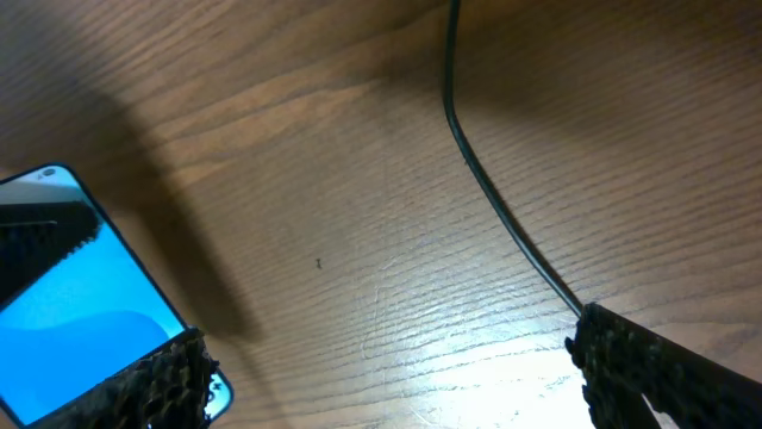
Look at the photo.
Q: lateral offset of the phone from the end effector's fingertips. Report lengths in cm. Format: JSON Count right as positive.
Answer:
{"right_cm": -14.7}
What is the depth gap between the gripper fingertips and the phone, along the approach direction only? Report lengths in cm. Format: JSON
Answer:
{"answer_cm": 8.1}
